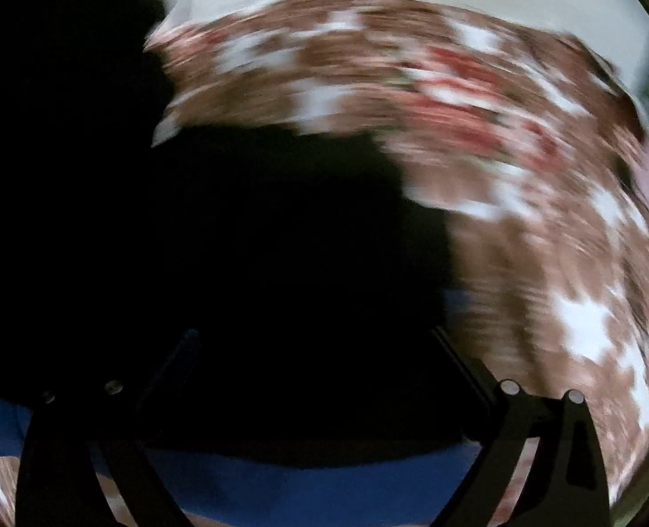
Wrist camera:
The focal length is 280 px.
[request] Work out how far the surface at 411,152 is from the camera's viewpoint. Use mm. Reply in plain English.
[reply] Roughly 276 mm from the viewpoint.
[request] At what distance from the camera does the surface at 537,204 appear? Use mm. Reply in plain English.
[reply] I'd estimate 242 mm.
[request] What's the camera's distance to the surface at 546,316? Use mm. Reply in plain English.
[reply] Somewhere near 185 mm.
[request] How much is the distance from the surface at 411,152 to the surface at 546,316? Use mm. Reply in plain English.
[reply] They're about 219 mm apart.
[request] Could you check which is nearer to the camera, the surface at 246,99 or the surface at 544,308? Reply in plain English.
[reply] The surface at 544,308 is closest.
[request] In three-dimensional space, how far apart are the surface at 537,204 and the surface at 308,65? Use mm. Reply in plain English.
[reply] Close to 376 mm.
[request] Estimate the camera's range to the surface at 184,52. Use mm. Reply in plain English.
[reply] The depth is 399 mm.
